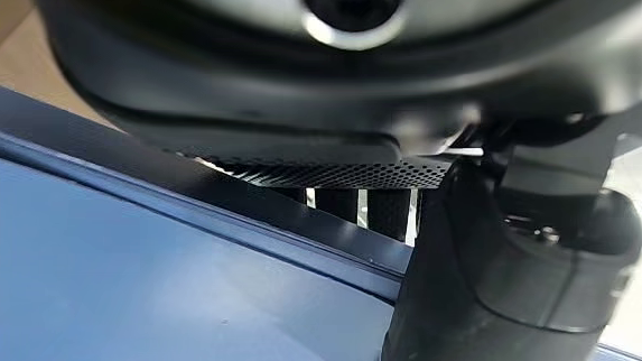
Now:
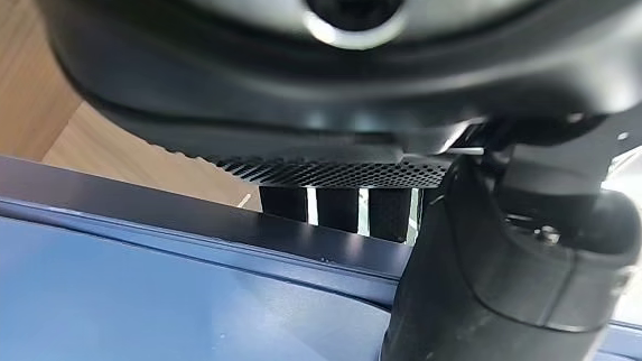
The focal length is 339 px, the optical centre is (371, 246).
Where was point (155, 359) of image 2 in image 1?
out of view
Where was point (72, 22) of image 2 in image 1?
on the gripper
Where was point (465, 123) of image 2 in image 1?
on the gripper
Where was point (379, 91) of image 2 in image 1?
on the gripper
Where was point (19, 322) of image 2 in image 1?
out of view
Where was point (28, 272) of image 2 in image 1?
out of view
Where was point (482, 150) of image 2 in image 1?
on the gripper
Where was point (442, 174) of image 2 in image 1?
on the gripper
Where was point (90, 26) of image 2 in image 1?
on the gripper
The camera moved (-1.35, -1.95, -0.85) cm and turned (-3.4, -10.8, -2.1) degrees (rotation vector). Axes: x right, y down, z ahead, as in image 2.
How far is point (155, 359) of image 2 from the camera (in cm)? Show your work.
Same point in image 1: out of view, so can't triangulate
Estimated depth ≈ 11.9 cm
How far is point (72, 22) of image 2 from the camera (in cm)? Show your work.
Same point in image 1: it moves with the camera, so can't triangulate
Estimated depth ≈ 4.5 cm
